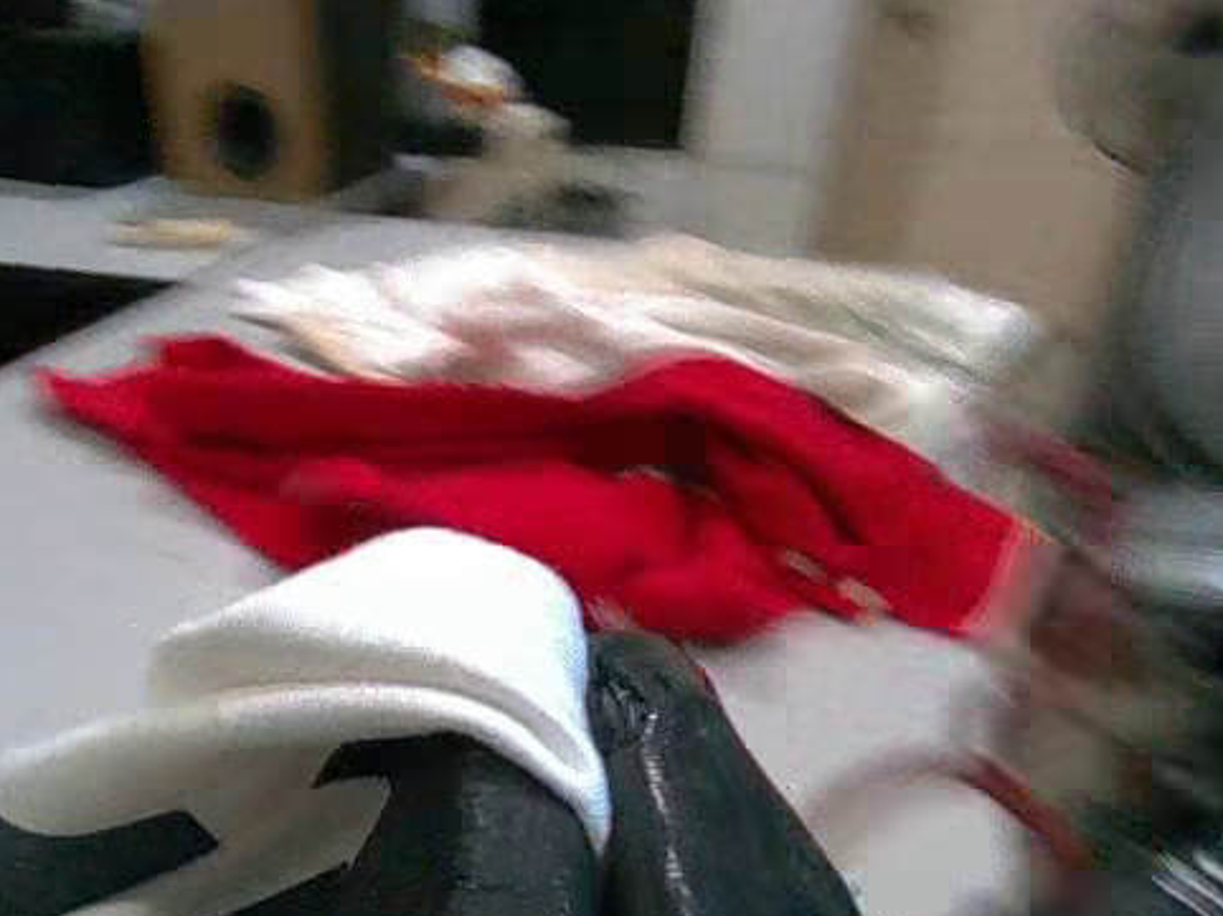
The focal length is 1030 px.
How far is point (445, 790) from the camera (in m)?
0.065
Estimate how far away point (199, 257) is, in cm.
99.2
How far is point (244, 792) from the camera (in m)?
0.089
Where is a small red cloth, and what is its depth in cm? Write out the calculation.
Location: (706, 503)
Edge pixels: (172, 478), (1001, 511)
Size in pixels = sqrt((1001 - 172)**2 + (511 - 478)**2) = 830 px
Physical size ~ 47.2 cm
Depth = focal length * physical size / size in pixels = 1030 * 47.2 / 830 = 58.6 cm
